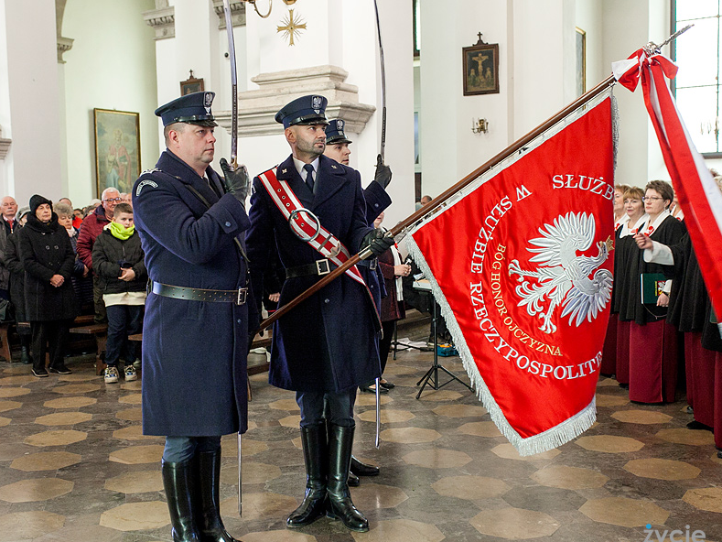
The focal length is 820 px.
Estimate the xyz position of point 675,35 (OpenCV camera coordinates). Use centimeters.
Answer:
(106, -80, 280)

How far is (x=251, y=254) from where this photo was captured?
11.5ft

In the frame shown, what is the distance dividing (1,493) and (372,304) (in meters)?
2.02

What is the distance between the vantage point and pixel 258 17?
22.7 ft

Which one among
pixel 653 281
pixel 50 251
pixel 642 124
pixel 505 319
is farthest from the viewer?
pixel 642 124

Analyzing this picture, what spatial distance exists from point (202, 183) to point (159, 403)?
0.80 meters

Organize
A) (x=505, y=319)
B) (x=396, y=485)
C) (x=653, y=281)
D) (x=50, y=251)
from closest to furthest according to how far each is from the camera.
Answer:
(x=505, y=319)
(x=396, y=485)
(x=653, y=281)
(x=50, y=251)

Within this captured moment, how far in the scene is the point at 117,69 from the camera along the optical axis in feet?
51.7

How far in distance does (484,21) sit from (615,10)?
16.7 feet

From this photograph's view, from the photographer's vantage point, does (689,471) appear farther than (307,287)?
Yes

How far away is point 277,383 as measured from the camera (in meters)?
3.51

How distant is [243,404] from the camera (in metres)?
2.97

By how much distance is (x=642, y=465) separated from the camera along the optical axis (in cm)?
417

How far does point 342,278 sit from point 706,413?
2.60 meters

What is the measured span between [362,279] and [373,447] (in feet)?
4.68

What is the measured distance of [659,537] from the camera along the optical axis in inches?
128

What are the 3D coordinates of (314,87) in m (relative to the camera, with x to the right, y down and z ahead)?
(-0.37, -1.47, 6.56)

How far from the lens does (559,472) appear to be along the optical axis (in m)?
4.08

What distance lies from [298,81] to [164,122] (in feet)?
12.4

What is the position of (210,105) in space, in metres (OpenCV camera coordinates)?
(-0.55, -0.60, 2.95)

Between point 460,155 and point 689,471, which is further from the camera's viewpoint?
point 460,155

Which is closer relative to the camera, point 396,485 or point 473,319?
point 473,319

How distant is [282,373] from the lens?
3.48 m
